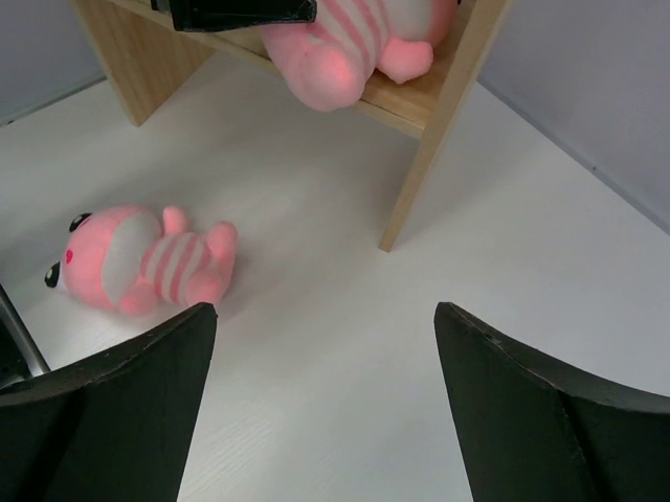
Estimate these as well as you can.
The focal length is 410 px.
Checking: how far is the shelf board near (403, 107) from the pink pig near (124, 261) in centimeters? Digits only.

30

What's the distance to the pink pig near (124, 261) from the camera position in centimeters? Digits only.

40

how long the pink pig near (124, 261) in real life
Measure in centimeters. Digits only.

17

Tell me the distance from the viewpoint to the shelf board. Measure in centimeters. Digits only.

33

